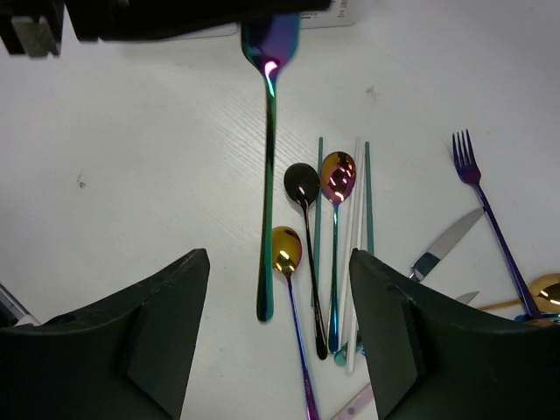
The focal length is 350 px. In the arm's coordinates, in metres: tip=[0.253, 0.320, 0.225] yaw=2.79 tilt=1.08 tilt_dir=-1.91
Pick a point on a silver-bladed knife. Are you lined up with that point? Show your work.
Silver-bladed knife: at (446, 239)
Spot straight below the gripper: (287, 275)
Gap right in the image: about 0.169 m
Gap up in the image: about 0.038 m
Image right, in the arm's axes = (cos(yaw), sin(yaw)) = (cos(2.79), sin(2.79)) = (-0.939, 0.344)
Image up, in the arm's axes = (-sin(yaw), cos(yaw)) = (-0.344, -0.939)
Move = gap right * image right + gap up * image up = 0.169 * (-0.939, 0.344) + 0.038 * (-0.344, -0.939) = (-0.172, 0.022) m
New position = tip + move = (0.253, 0.320) + (-0.172, 0.022) = (0.081, 0.342) m
Distance to move = sqrt((-0.172)^2 + 0.022^2) = 0.173 m
Lined up (within 0.02 m)? 0.173 >= 0.02, so no
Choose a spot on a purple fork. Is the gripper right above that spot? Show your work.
Purple fork: at (468, 161)
Spot straight below the gripper: (287, 275)
Gap right in the image: about 0.203 m
Gap up in the image: about 0.124 m
Image right, in the arm's axes = (cos(yaw), sin(yaw)) = (cos(2.79), sin(2.79)) = (-0.939, 0.344)
Image up, in the arm's axes = (-sin(yaw), cos(yaw)) = (-0.344, -0.939)
Move = gap right * image right + gap up * image up = 0.203 * (-0.939, 0.344) + 0.124 * (-0.344, -0.939) = (-0.233, -0.047) m
New position = tip + move = (0.253, 0.320) + (-0.233, -0.047) = (0.020, 0.273) m
Distance to move = sqrt((-0.233)^2 + (-0.047)^2) = 0.238 m
Lined up (within 0.02 m)? 0.238 >= 0.02, so no
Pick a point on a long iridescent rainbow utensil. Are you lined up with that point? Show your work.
Long iridescent rainbow utensil: at (269, 175)
Spot straight below the gripper: (287, 275)
Gap right in the image: about -0.020 m
Gap up in the image: about 0.112 m
Image right, in the arm's axes = (cos(yaw), sin(yaw)) = (cos(2.79), sin(2.79)) = (-0.939, 0.344)
Image up, in the arm's axes = (-sin(yaw), cos(yaw)) = (-0.344, -0.939)
Move = gap right * image right + gap up * image up = -0.020 * (-0.939, 0.344) + 0.112 * (-0.344, -0.939) = (-0.020, -0.112) m
New position = tip + move = (0.253, 0.320) + (-0.020, -0.112) = (0.233, 0.208) m
Distance to move = sqrt((-0.020)^2 + (-0.112)^2) = 0.114 m
Lined up (within 0.02 m)? 0.114 >= 0.02, so no
